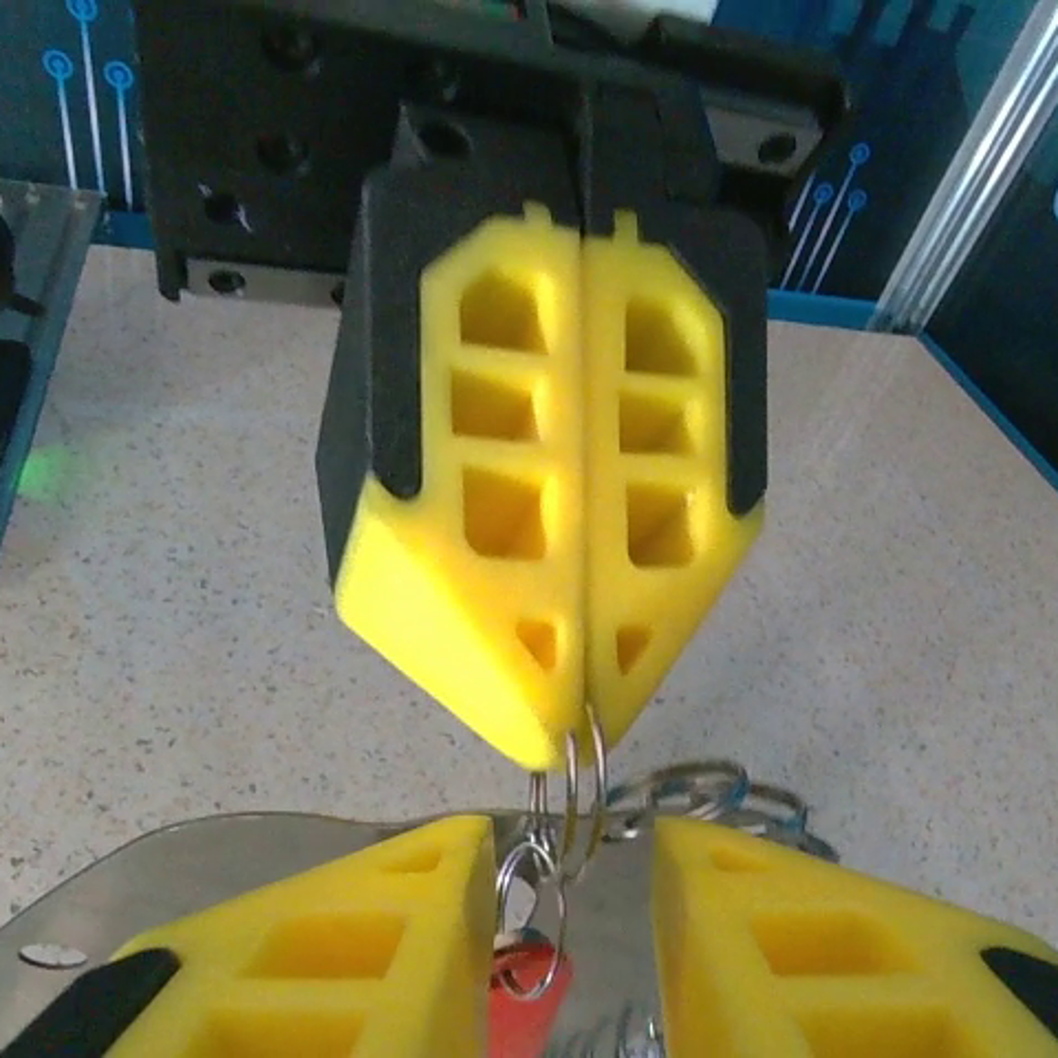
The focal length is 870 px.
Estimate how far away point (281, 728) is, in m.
0.359
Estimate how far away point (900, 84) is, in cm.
72.8
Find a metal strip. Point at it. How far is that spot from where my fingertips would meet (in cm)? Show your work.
Where the fingertips would meet: at (573, 858), depth ≈ 9.3 cm
Metal strip: at (926, 265), depth ≈ 84.1 cm
Ahead = object depth - fingertip depth = 84.1 - 9.3 = 74.8 cm
Right of the fingertips ≈ 35.7 cm
Down from the fingertips ≈ -30.2 cm
Distance = √(ahead² + right² + down²) = √(74.8² + 35.7² + (-30.2)²) = 88.2 cm
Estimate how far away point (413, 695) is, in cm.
38.7
